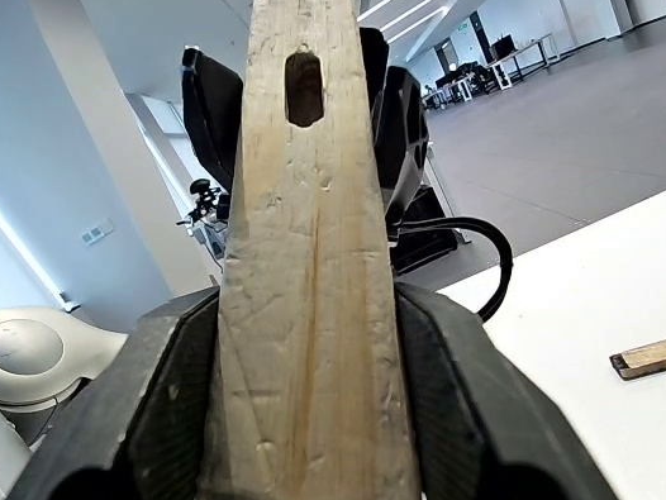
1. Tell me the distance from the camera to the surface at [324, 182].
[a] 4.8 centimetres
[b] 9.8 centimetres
[b]
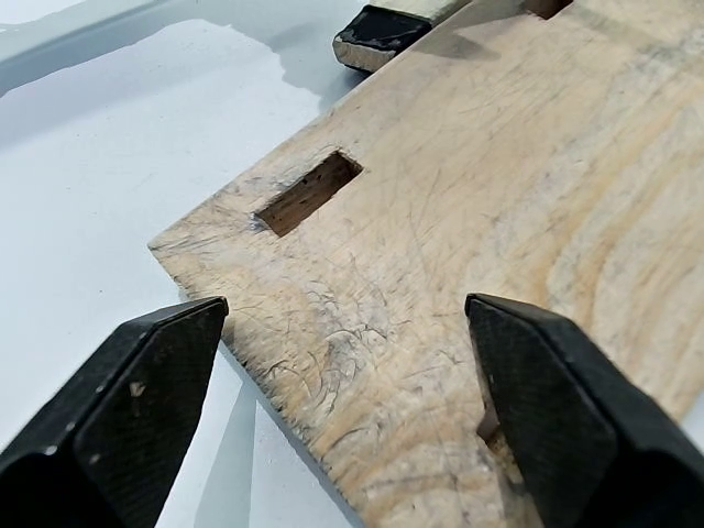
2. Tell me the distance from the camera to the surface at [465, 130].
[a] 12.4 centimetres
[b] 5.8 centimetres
[a]
